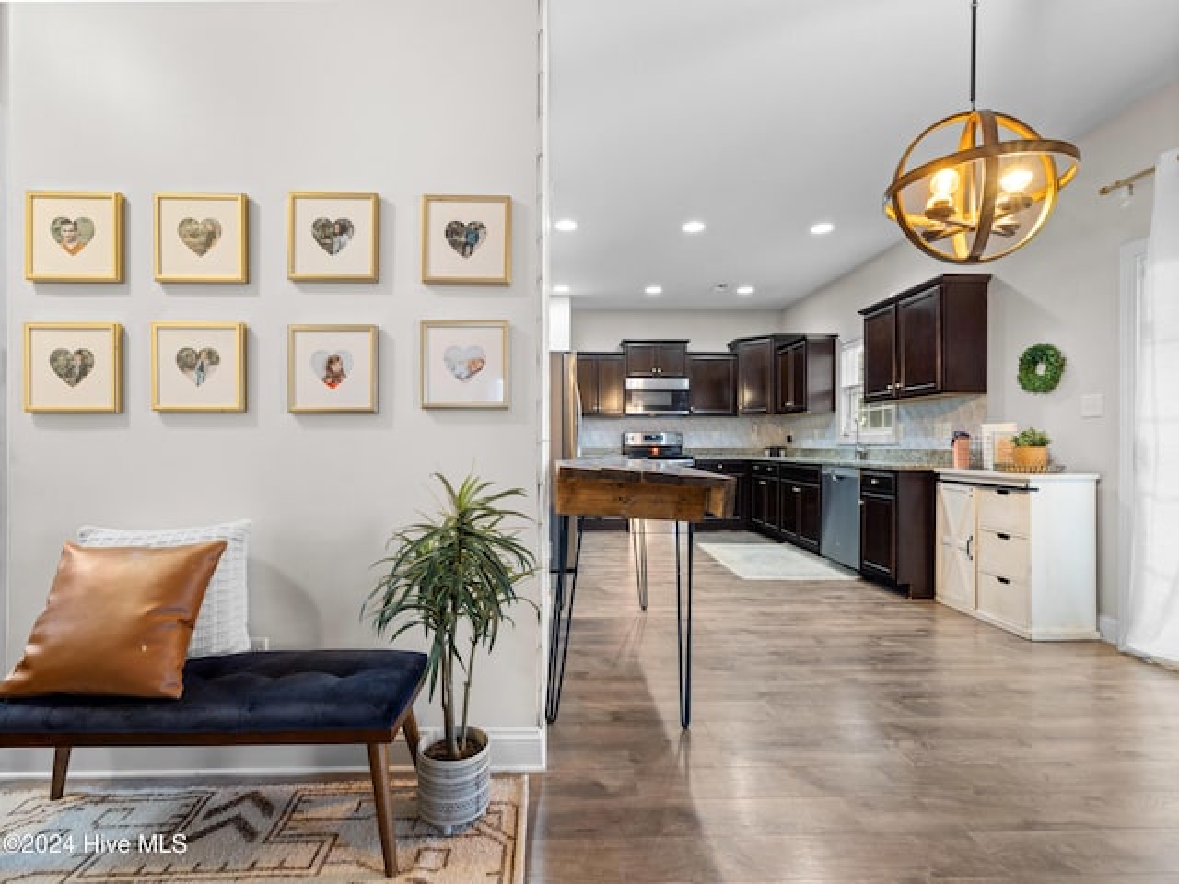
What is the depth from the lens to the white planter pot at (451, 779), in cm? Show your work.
Edge pixels: (467, 729), (467, 827)
Real size across the view ~ 26.7 cm
Size in pixels = 827 - 729 = 98 px
Focal length ~ 610 px
Distance = focal length * real size / size in pixels = 610 * 26.7 / 98 = 166.2 cm
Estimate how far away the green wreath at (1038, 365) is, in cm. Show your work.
Edge pixels: (1041, 342), (1041, 394)
Real size across the view ~ 32.1 cm
Size in pixels = 394 - 342 = 52 px
Distance = focal length * real size / size in pixels = 610 * 32.1 / 52 = 376.6 cm
